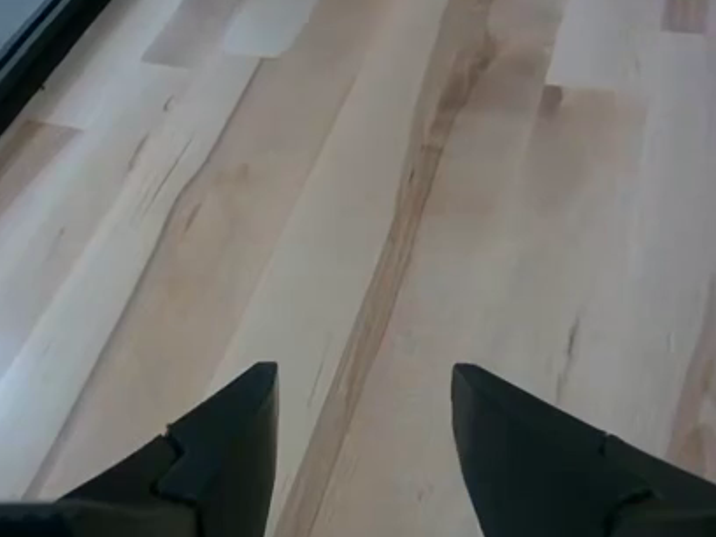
Q: distance from camera to pixel (111, 134)? No need to be exact. Say it as you would aloud.
A: Twenty-nine centimetres.
Q: what depth is pixel (386, 462) at
No need to be exact. Say it as you would aloud.
A: Nineteen centimetres.
Q: What's the distance to pixel (102, 444) from the camera position? No need to be exact. Say it as you would aloud.
A: Twenty centimetres.
Q: How far is pixel (227, 199) from where the picture was taken? No need to be exact. Say it as you would aloud.
A: Twenty-six centimetres.
Q: How long would a straight line from pixel (502, 318) to pixel (250, 327) be? No need to be exact. Say it as you would aloud.
A: Ten centimetres.
